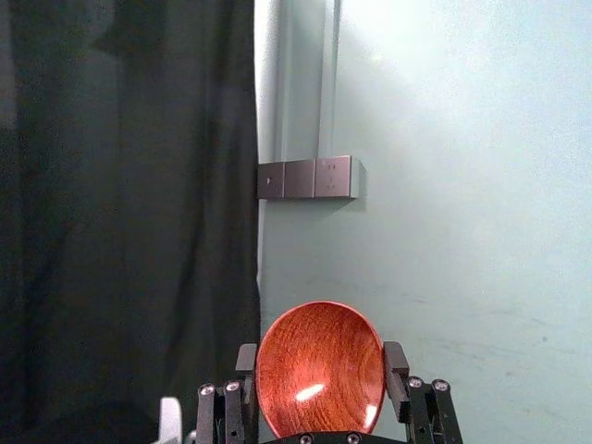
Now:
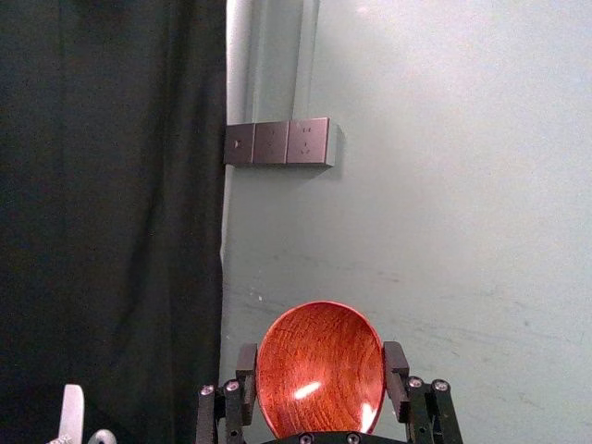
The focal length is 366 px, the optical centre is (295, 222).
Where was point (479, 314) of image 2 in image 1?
[499, 330]
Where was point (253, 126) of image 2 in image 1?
[283, 164]
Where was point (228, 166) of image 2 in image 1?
[262, 201]
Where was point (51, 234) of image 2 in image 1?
[112, 269]
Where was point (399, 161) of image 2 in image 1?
[417, 191]
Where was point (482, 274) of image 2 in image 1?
[500, 293]
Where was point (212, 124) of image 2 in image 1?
[245, 164]
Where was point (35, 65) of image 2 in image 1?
[99, 126]
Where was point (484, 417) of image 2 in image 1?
[511, 429]
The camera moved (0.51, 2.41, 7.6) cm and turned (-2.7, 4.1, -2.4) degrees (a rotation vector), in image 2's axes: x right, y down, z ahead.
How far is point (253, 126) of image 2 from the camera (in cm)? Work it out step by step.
In image 1: (283, 164)
Lens distortion: small
With the camera's turn undone = (283, 164) rotated by (2.7, -4.1, 2.4) degrees = (259, 145)
Disparity in y = 145 − 126 = 19 px
Pixels from centre = 145 − 222 = -77 px
Depth = (focal length × move down − pixels from centre × move ahead) / disparity = (366 × 2.41 − (-77) × 7.6) / 19 = (882.06 − (-585.2)) / 19 = 1467.26 / 19 = 77.2 cm
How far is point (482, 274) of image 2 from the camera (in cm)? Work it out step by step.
In image 1: (500, 293)
Lens distortion: small
With the camera's turn undone = (500, 293) rotated by (2.7, -4.1, 2.4) degrees = (463, 281)
Disparity in x = 463 − 482 = -19 px
Pixels from centre = 463 − 295 = 168 px
Depth = (focal length × move right − pixels from centre × move ahead) / disparity = (366 × 0.51 − 168 × 7.6) / (-19) = (186.66 − 1276.8) / (-19) = -1090.14 / (-19) = 57.4 cm
